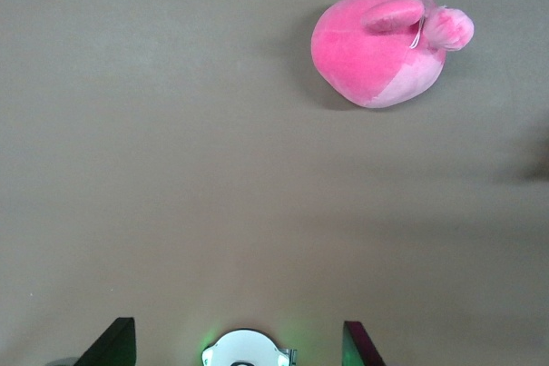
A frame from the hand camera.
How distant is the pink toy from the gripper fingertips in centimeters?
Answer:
39.4 centimeters.
